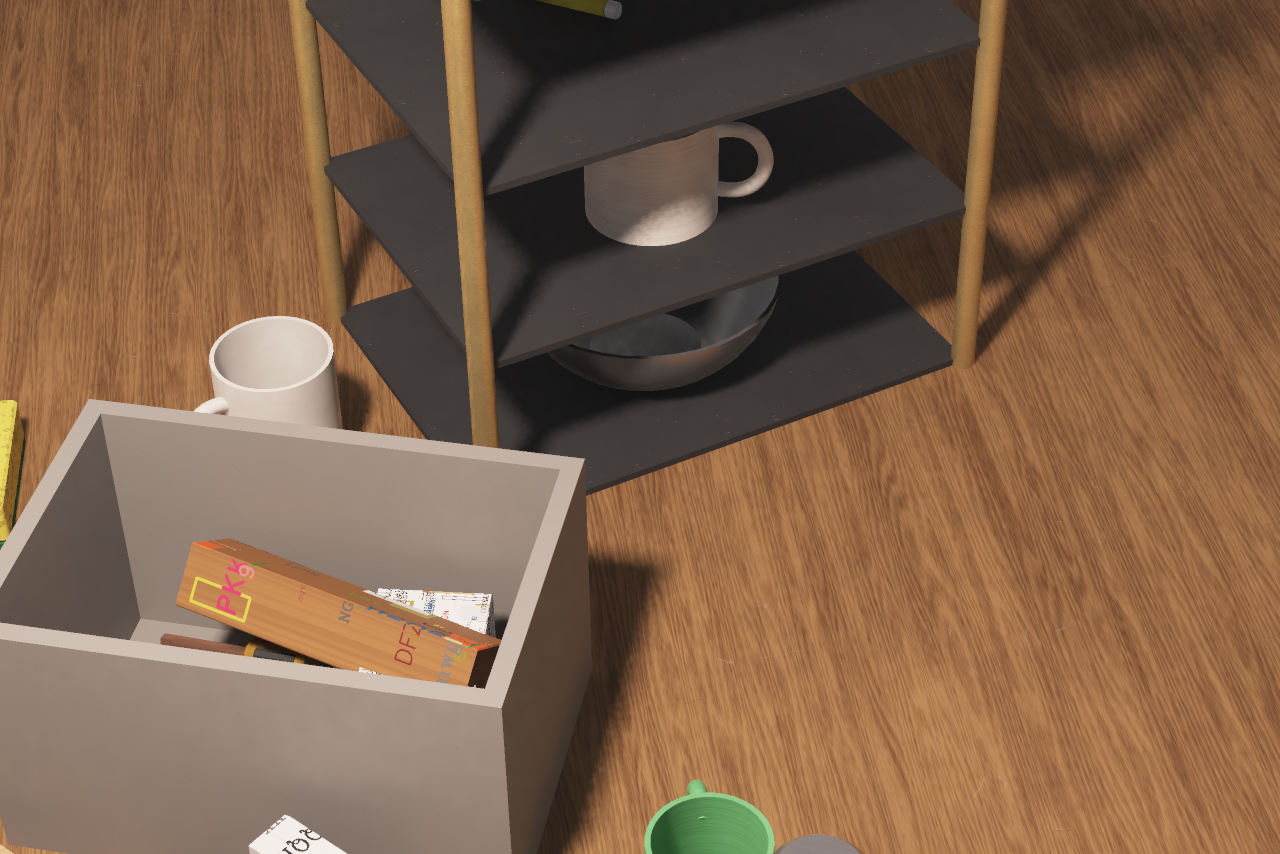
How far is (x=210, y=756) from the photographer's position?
52.95 inches

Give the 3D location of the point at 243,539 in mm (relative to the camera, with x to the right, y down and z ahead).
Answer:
(-239, 68, 1505)

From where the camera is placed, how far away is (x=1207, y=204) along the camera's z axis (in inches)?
75.18

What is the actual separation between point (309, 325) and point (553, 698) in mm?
354

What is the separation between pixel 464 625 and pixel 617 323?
0.24m

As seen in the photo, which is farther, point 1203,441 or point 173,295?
point 173,295

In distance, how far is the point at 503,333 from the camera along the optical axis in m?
1.57

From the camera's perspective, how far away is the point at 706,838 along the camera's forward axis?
1339mm

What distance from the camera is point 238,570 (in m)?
1.44

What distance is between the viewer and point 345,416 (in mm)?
1725

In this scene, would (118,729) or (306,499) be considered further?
(306,499)

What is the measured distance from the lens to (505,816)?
1.33 meters

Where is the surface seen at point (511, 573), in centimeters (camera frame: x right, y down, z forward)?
(-7.6, 8.7, 147.8)

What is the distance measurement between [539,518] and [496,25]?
0.36 meters

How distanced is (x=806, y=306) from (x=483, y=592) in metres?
0.42

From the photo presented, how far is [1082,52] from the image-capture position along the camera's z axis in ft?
6.83

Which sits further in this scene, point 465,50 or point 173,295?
point 173,295

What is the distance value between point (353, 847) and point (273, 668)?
0.13 metres

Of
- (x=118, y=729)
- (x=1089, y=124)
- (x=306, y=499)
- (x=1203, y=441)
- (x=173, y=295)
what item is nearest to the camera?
(x=118, y=729)

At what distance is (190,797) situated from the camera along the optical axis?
53.96 inches

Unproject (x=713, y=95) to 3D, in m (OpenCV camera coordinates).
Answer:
(0.046, -0.205, 1.543)

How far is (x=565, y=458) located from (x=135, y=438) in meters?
0.26

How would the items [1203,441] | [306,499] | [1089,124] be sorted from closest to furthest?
[306,499], [1203,441], [1089,124]
